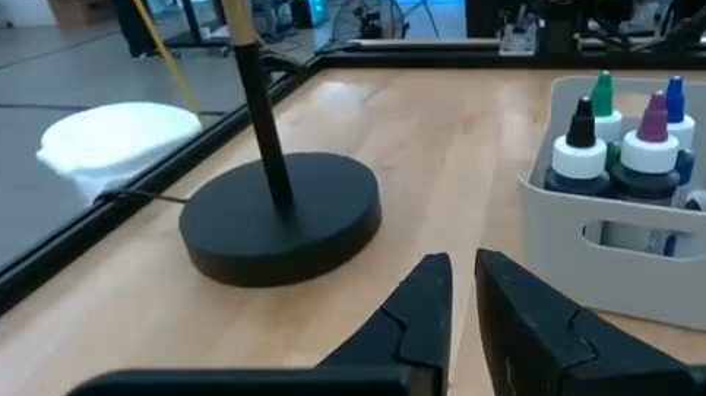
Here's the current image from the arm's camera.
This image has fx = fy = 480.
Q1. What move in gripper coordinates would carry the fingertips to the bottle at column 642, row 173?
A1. Right: 0.110 metres, then down: 0.026 metres, then forward: 0.140 metres.

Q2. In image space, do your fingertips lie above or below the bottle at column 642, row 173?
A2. Below.

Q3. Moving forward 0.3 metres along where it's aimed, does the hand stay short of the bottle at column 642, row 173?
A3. No.

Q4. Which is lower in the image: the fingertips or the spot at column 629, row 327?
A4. The spot at column 629, row 327.

